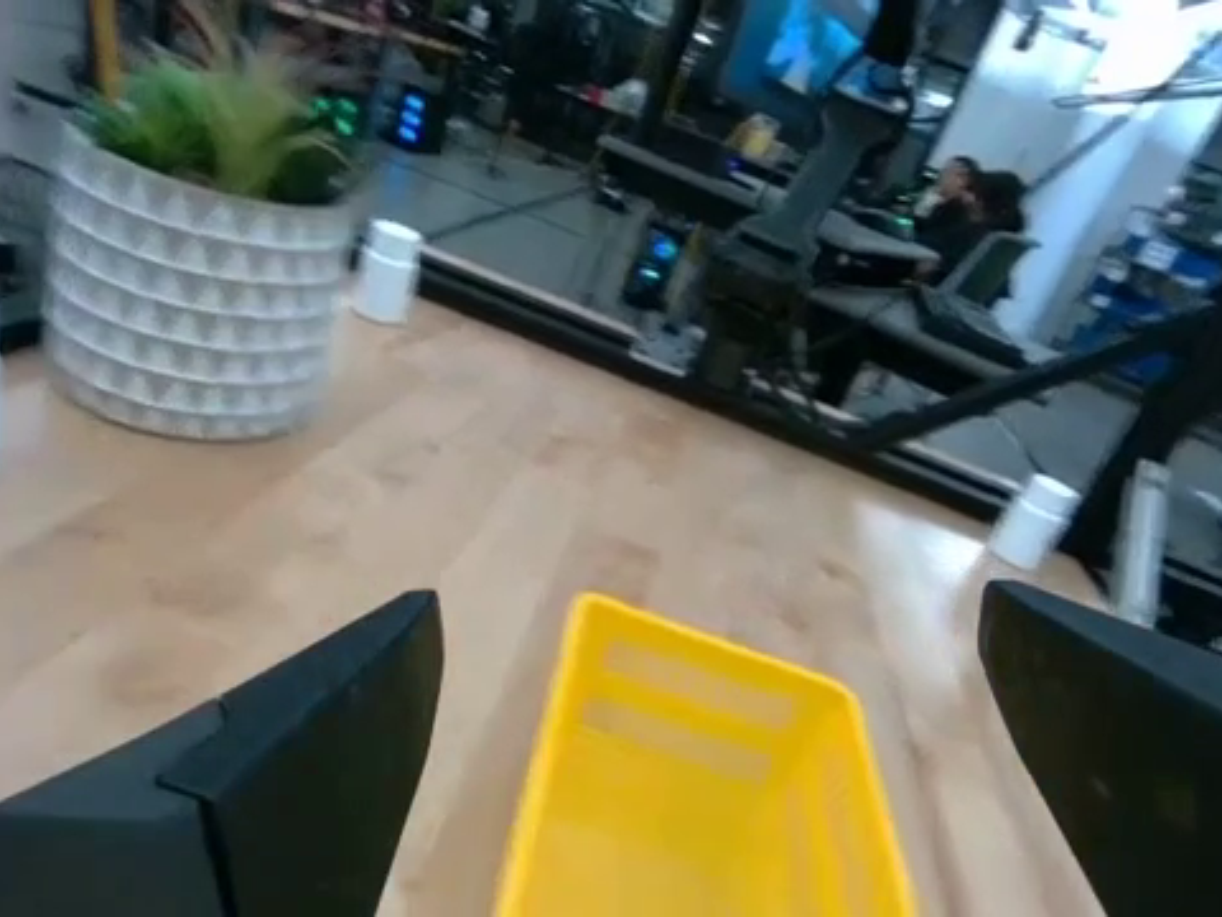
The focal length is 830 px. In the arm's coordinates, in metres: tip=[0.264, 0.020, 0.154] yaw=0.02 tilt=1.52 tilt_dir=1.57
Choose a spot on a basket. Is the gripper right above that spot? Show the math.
Basket: at (706, 811)
Spot straight below the gripper: below the image
Error right in the image ≈ 0.082 m
Error up in the image ≈ 0.143 m
Image right, in the arm's axes = (cos(yaw), sin(yaw)) = (cos(0.02), sin(0.02)) = (1.000, 0.020)
Image up, in the arm's axes = (-sin(yaw), cos(yaw)) = (-0.020, 1.000)
Move = error right · image right + error up · image up = 0.082 · (1.000, 0.020) + 0.143 · (-0.020, 1.000) = (0.079, 0.145) m
New position = tip + move = (0.264, 0.020) + (0.079, 0.145) = (0.343, 0.165) m
Length of the move = √(0.079² + 0.145²) = 0.165 m
Lined up (within 0.02 m)? 0.165 ≥ 0.02, so no
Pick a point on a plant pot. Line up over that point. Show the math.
Plant pot: at (197, 276)
Spot straight below the gripper: below the image
Error right in the image ≈ -0.190 m
Error up in the image ≈ 0.276 m
Image right, in the arm's axes = (cos(yaw), sin(yaw)) = (cos(0.02), sin(0.02)) = (1.000, 0.020)
Image up, in the arm's axes = (-sin(yaw), cos(yaw)) = (-0.020, 1.000)
Move = error right · image right + error up · image up = -0.190 · (1.000, 0.020) + 0.276 · (-0.020, 1.000) = (-0.196, 0.272) m
New position = tip + move = (0.264, 0.020) + (-0.196, 0.272) = (0.068, 0.292) m
Length of the move = √((-0.196)² + 0.272²) = 0.335 m
Lined up to begin with (within 0.02 m)? 0.335 ≥ 0.02, so no
